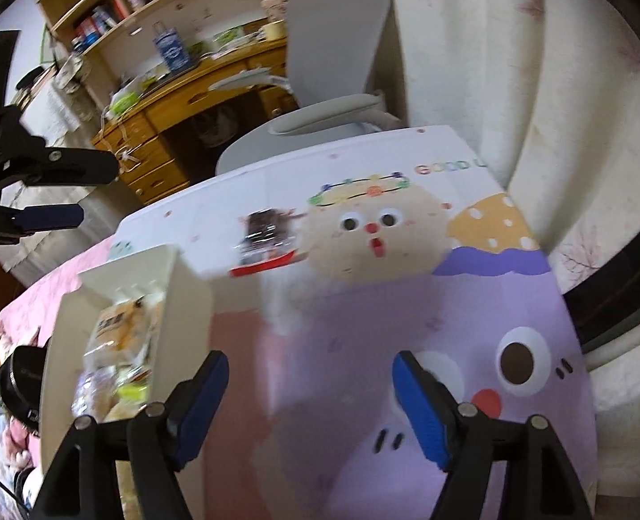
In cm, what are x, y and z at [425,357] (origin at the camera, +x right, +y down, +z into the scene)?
(9.5, 8.5, 21.8)

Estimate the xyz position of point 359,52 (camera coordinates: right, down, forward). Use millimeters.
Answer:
(97, -494, 504)

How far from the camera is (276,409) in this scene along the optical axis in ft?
0.72

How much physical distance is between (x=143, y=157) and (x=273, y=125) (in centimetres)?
101.1

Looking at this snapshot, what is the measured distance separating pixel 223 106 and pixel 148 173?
1.799ft

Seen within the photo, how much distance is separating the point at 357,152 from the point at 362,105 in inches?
6.48

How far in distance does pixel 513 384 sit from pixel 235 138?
1.66 m

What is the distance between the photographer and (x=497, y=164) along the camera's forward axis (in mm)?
312

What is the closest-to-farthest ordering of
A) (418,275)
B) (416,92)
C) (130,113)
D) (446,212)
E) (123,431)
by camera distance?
(123,431), (418,275), (446,212), (416,92), (130,113)

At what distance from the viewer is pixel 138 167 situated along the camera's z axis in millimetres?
1086

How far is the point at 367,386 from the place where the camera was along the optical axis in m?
0.22

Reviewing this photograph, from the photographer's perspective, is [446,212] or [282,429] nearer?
[282,429]

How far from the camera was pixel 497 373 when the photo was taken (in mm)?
193

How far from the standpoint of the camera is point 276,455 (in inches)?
7.72

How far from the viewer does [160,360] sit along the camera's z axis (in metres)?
0.18

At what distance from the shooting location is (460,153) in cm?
35.1

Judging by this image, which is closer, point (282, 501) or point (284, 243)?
point (282, 501)

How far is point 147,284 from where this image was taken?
30.0 centimetres

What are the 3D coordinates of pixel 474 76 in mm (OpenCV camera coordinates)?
(241, -292, 306)

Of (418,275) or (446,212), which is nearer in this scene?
(418,275)

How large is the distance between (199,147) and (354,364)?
1.56 metres

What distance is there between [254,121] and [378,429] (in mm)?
1611

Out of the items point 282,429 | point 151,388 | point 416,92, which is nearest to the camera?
point 151,388
